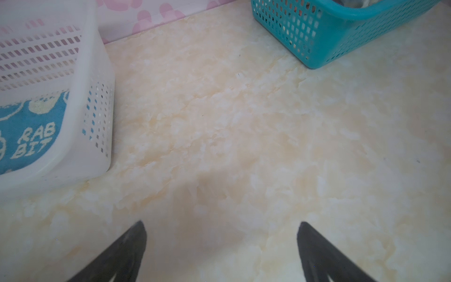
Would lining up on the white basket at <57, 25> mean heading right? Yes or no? no
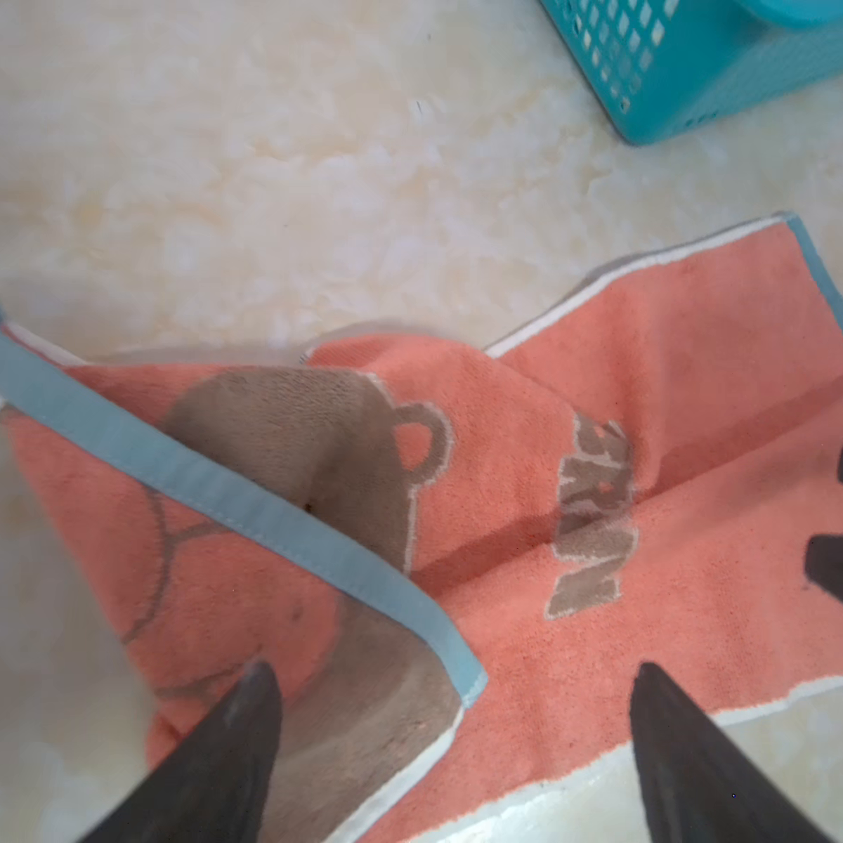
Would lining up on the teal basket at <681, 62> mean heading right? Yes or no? yes
